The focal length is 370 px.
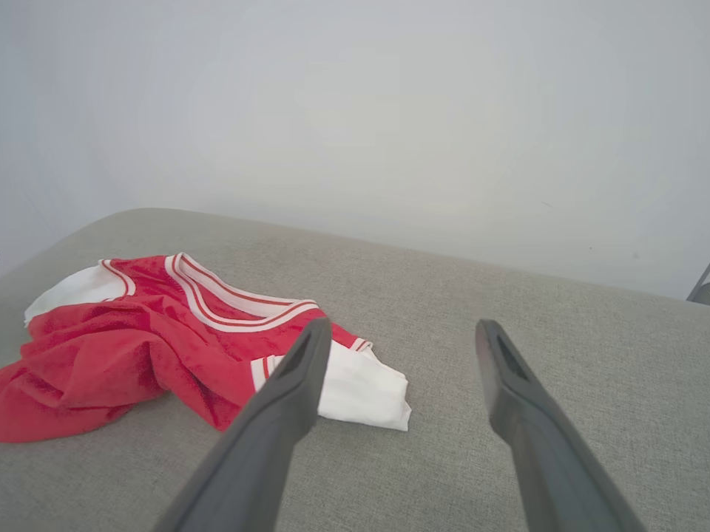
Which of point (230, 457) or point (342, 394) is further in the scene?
point (342, 394)

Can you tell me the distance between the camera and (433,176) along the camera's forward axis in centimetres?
57.1

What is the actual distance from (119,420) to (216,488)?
1.089ft

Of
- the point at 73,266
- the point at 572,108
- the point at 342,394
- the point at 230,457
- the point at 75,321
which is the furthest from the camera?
the point at 73,266

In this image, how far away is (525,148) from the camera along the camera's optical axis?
1.596 feet

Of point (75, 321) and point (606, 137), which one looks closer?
point (75, 321)

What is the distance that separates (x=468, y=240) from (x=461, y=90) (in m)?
0.24

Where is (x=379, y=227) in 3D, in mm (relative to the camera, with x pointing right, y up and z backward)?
(47, 71, -673)

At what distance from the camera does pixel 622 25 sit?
36.5 cm

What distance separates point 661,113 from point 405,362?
426mm

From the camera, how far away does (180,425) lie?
0.32 m

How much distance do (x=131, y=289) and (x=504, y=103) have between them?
49.0cm

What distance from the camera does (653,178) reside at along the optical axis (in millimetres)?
438

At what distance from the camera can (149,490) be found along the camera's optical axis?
0.934 ft

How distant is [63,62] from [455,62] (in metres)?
0.77

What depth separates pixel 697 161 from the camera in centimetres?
40.5

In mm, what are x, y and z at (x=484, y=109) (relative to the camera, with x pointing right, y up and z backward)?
(175, 213, -481)

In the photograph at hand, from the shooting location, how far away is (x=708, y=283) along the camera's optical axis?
0.53 meters

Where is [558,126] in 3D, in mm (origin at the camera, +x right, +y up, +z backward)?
(267, 184, -453)

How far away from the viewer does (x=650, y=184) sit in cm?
44.3

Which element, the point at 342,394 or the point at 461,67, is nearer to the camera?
the point at 342,394

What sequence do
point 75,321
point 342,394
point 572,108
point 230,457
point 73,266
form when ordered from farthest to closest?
point 73,266 > point 572,108 > point 75,321 > point 342,394 > point 230,457

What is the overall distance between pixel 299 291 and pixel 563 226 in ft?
1.31
